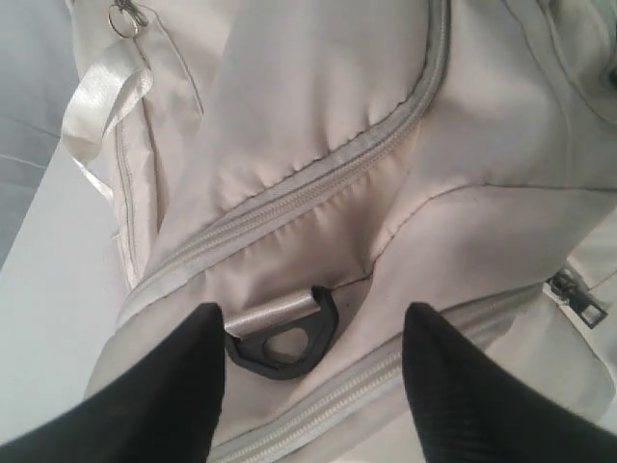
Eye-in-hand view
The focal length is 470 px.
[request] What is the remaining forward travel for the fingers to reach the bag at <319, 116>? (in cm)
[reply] 8.8 cm
